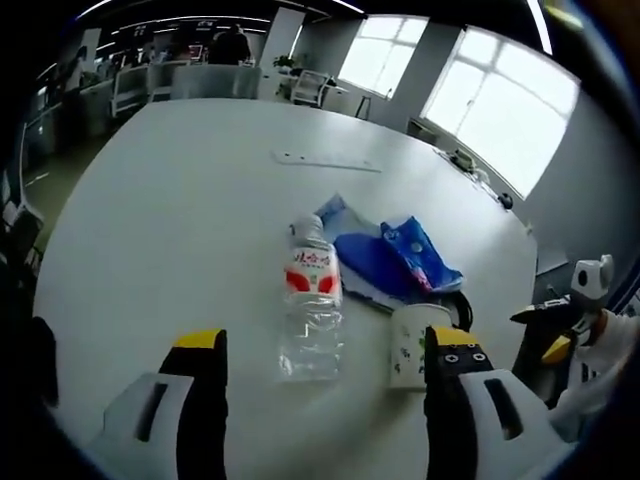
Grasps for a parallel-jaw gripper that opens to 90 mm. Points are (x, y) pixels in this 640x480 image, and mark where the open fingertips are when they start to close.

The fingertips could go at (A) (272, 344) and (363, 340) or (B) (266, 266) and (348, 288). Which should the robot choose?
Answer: B

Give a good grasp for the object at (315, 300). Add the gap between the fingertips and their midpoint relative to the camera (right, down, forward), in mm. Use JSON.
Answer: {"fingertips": [[264, 269], [345, 280]], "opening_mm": 84, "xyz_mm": [-19, 37, 206]}

